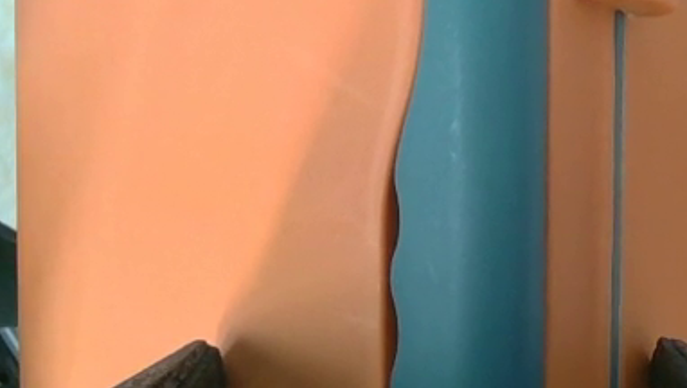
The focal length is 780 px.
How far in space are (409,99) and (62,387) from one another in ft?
0.389

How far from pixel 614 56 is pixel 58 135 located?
0.419 feet

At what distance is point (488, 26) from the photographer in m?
0.111

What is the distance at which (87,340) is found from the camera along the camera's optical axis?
7.14 inches

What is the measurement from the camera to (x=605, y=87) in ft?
0.399

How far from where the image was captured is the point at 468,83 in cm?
11.1

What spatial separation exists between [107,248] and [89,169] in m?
0.018

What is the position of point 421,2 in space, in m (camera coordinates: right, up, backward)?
(0.012, 0.028, -0.117)

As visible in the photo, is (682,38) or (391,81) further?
(682,38)

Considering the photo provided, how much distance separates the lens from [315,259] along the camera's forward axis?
13.0 centimetres

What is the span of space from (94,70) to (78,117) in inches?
0.46

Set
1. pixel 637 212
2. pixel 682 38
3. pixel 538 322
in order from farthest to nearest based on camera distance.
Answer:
pixel 682 38 → pixel 637 212 → pixel 538 322

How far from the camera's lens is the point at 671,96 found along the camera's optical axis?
0.143 m

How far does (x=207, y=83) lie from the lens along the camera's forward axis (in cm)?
15.3

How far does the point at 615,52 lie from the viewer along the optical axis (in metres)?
0.125

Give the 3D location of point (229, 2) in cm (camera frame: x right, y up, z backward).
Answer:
(-2.0, 3.4, -14.9)

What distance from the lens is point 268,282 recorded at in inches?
5.44

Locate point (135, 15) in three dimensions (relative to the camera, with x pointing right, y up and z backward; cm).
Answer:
(-4.1, 3.6, -16.9)

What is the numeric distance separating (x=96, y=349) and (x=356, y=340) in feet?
0.262

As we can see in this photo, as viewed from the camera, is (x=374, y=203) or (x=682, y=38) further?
(x=682, y=38)

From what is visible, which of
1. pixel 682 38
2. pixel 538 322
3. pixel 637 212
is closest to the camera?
pixel 538 322

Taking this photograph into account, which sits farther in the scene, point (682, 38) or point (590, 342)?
point (682, 38)

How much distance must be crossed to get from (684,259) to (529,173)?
5.8 cm
